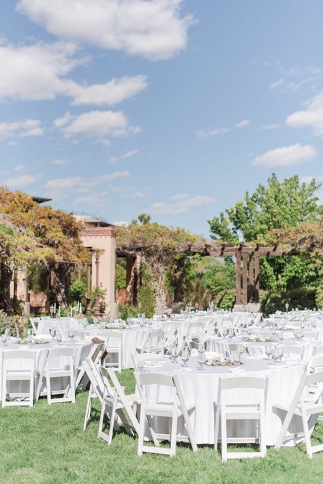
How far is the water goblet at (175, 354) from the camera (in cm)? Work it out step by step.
Opposite edges: (174, 345), (174, 362)
True size: about 18.4 cm
Size in the image = 362 - 345 = 17 px
Focal length: about 540 px
Distance from the camera = focal length * true size / size in the image = 540 * 18.4 / 17 = 584.5 cm
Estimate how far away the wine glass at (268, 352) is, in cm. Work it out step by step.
Opposite edges: (268, 344), (268, 358)
True size: about 14.6 cm
Size in the image = 358 - 344 = 14 px
Distance from the camera = focal length * true size / size in the image = 540 * 14.6 / 14 = 563.1 cm
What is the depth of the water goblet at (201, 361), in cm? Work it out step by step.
Opposite edges: (201, 351), (201, 369)
True size: about 17.2 cm
Size in the image = 369 - 351 = 18 px
Distance from the camera = focal length * true size / size in the image = 540 * 17.2 / 18 = 516.0 cm
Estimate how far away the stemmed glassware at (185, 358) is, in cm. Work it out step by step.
Opposite edges: (186, 347), (184, 367)
True size: about 19.8 cm
Size in the image = sqrt((186 - 184)^2 + (367 - 347)^2) = 20 px
Distance from the camera = focal length * true size / size in the image = 540 * 19.8 / 20 = 534.6 cm
